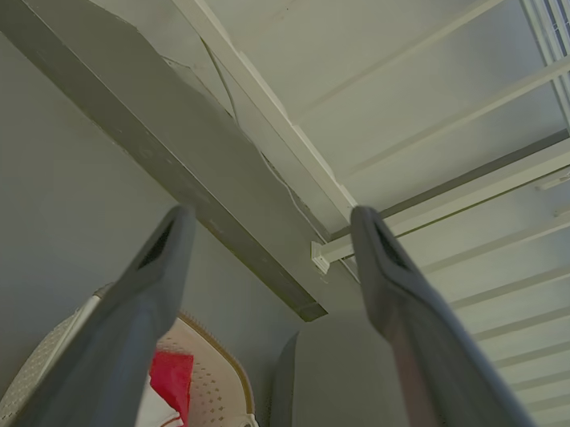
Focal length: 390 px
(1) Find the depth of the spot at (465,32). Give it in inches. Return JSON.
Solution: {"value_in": 37}
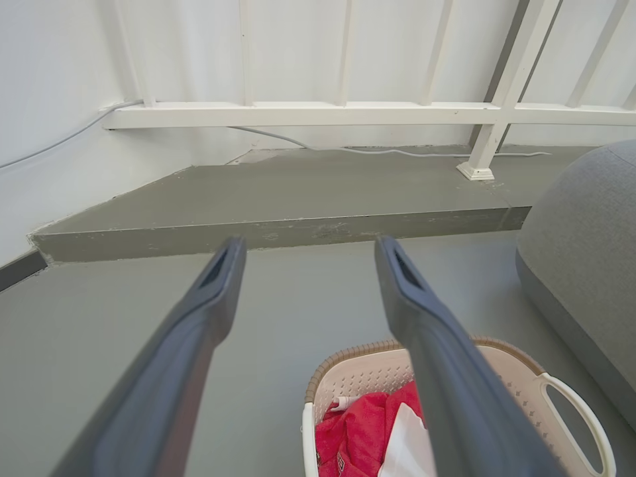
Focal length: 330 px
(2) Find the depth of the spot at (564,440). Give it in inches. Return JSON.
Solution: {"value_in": 14}
